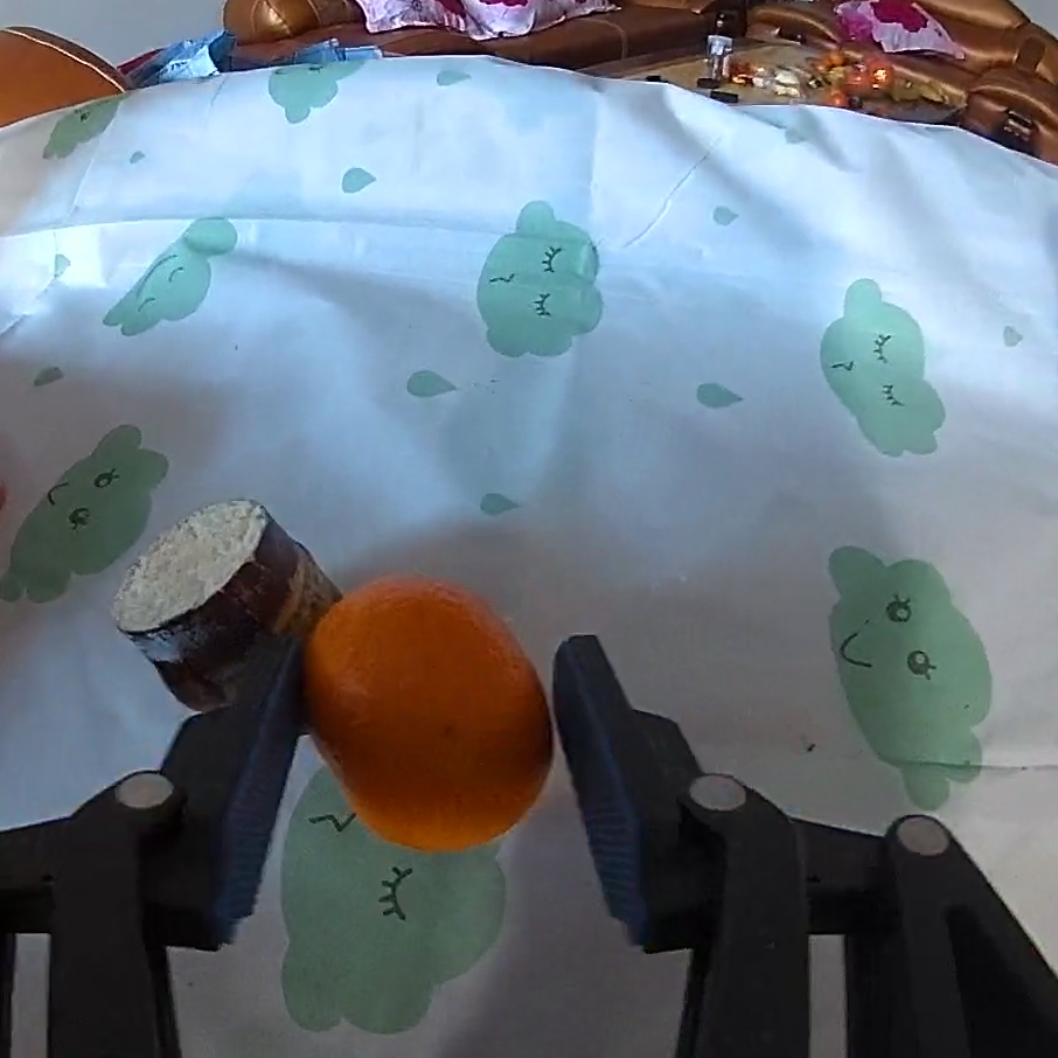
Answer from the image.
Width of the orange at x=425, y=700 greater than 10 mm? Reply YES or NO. YES.
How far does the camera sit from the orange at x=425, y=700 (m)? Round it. 0.10 m.
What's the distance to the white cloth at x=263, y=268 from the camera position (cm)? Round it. 26 cm.
